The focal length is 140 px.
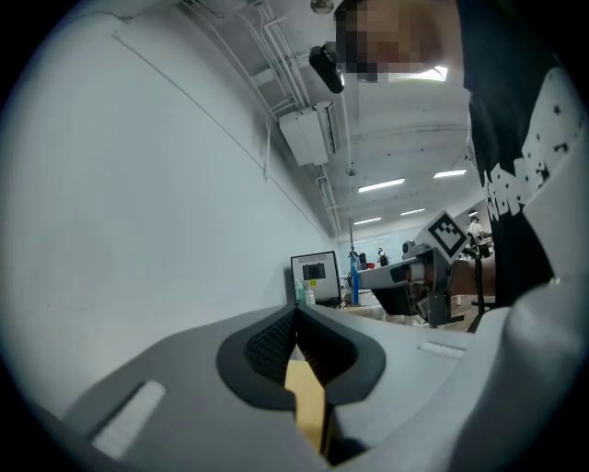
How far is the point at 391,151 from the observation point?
8.695 ft

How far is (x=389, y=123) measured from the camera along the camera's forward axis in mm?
1963

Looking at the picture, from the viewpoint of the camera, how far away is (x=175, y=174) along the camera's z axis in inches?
19.69

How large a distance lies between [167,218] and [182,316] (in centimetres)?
41.0

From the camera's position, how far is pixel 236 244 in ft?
2.719

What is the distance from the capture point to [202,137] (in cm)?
65.7

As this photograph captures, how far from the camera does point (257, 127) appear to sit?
137.7 centimetres

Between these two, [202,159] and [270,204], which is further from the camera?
[270,204]

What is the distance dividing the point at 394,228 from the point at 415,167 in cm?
259.5

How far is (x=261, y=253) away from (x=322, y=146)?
6.046 feet

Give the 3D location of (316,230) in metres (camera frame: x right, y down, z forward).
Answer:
(0.522, -0.139, 3.331)

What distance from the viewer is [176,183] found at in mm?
505

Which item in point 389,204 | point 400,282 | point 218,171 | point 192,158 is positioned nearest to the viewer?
point 400,282

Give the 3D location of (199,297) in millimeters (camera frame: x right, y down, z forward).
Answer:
(-428, 273, 526)

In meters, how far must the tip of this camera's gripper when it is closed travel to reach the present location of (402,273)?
0.156

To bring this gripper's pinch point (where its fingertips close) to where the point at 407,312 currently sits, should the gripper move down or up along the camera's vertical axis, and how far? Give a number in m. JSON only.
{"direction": "down", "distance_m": 0.073}

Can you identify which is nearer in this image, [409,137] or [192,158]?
[192,158]

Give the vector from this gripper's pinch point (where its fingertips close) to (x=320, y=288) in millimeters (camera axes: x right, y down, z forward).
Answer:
(221, 397, 1057)

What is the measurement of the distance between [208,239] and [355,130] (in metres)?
3.107

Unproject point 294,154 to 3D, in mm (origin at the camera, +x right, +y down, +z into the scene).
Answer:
(-8, -1310, 2026)

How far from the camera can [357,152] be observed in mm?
2782

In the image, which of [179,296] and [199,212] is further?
[199,212]

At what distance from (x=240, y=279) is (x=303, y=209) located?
2006 mm

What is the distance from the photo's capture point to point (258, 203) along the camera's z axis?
116.2cm

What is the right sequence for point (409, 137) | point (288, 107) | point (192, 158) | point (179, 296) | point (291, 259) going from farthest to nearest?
point (409, 137), point (288, 107), point (291, 259), point (192, 158), point (179, 296)

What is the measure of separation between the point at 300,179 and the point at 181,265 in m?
2.918

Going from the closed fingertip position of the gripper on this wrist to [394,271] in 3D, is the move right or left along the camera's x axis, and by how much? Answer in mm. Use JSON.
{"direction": "right", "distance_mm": 135}
